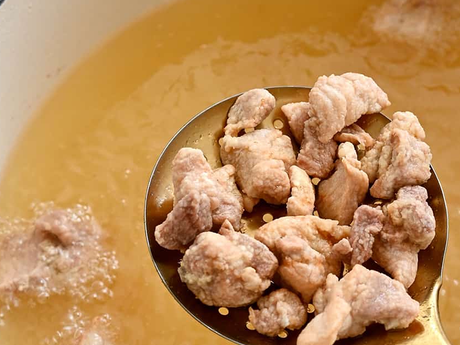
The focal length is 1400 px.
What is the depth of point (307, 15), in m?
0.676
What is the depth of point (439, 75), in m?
0.656
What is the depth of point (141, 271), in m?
0.605
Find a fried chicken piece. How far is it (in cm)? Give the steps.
Pixel: (356, 308)
Endpoints: (298, 338), (405, 290)
Apparent size = sqrt((405 - 298)^2 + (338 - 290)^2) = 117 px
True size: about 4.3 cm
Distance from the camera = focal length * true size / apparent size = 1400 * 4.3 / 117 = 51.5 cm
